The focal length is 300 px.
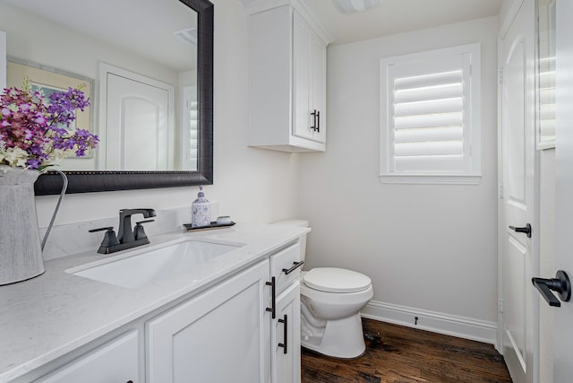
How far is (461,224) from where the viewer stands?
222 centimetres

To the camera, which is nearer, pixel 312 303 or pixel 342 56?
pixel 312 303

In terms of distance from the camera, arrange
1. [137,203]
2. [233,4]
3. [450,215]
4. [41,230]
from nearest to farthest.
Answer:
[41,230] < [137,203] < [233,4] < [450,215]

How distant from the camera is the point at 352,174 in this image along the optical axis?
2.56 metres

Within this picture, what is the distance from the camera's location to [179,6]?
149 cm

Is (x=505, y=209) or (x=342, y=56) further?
(x=342, y=56)

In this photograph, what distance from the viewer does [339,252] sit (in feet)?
8.57

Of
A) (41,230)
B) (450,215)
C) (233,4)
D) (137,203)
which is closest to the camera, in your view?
(41,230)

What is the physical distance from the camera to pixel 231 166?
1884mm

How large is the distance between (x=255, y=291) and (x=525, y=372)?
4.49 ft

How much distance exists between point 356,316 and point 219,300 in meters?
1.40

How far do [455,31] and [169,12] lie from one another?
1967mm

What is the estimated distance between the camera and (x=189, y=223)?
1.54m

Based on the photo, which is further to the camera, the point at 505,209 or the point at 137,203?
the point at 505,209

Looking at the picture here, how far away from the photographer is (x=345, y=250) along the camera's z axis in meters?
2.60

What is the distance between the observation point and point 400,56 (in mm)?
2359

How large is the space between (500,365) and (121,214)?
2300mm

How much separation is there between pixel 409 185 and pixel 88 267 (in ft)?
7.03

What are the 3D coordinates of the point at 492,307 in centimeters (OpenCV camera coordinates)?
(146, 82, 215)

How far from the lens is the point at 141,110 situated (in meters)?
1.30

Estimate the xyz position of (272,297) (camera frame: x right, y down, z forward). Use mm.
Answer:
(-55, 417, 1197)

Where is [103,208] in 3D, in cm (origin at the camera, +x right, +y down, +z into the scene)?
(-71, 7, 118)

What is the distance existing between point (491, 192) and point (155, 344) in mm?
2277
